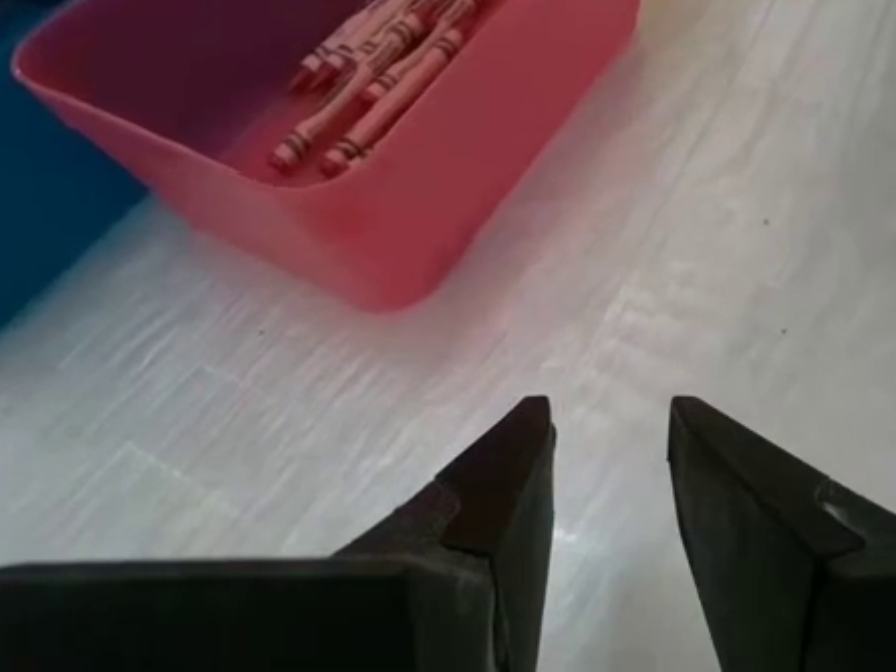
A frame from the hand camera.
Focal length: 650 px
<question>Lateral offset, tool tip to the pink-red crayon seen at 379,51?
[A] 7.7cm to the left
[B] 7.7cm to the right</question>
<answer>A</answer>
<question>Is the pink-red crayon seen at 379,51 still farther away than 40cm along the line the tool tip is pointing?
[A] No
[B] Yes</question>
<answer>A</answer>
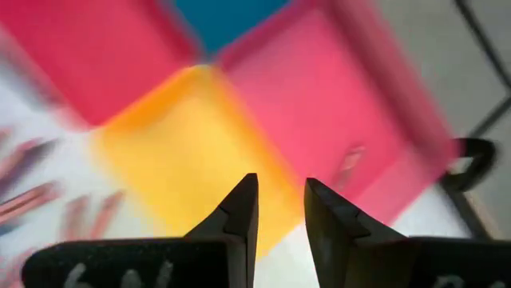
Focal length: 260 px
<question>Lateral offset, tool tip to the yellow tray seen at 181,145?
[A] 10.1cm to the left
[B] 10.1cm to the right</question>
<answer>A</answer>
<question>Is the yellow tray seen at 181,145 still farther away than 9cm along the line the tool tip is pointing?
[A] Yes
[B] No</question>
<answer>A</answer>
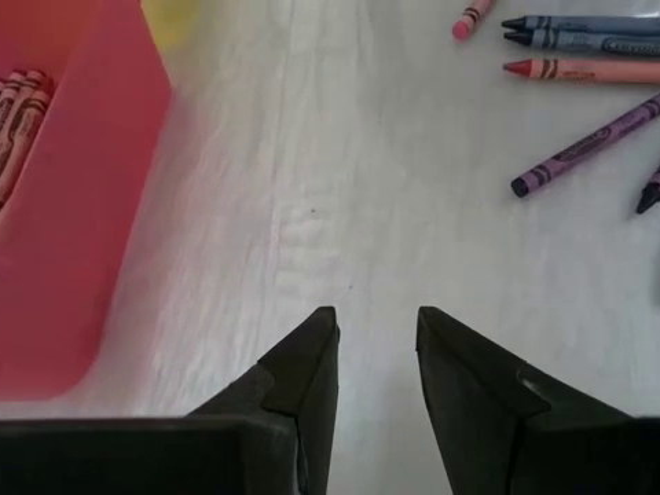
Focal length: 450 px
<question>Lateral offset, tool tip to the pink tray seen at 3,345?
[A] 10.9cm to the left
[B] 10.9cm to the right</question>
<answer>A</answer>
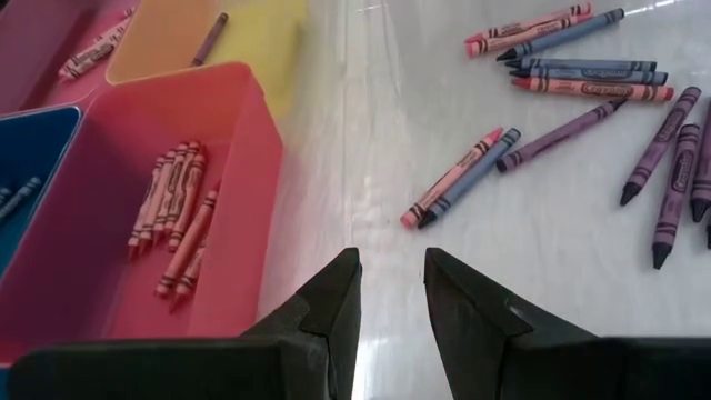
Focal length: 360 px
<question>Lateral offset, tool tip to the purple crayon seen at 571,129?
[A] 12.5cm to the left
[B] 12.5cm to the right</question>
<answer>B</answer>
